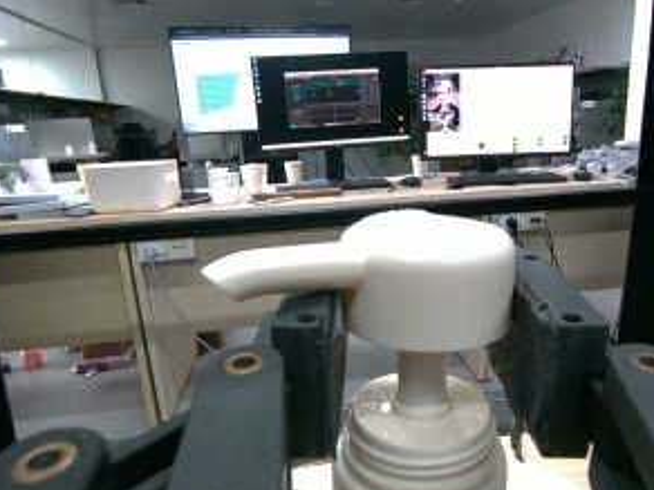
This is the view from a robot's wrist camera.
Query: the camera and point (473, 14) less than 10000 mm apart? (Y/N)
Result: Y
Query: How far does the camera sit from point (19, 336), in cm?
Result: around 169.3 cm
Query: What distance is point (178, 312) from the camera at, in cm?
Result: around 168.5 cm
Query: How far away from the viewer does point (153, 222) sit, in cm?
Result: around 110.1 cm
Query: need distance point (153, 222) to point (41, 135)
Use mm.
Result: around 4425 mm
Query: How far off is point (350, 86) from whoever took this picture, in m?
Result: around 1.868 m
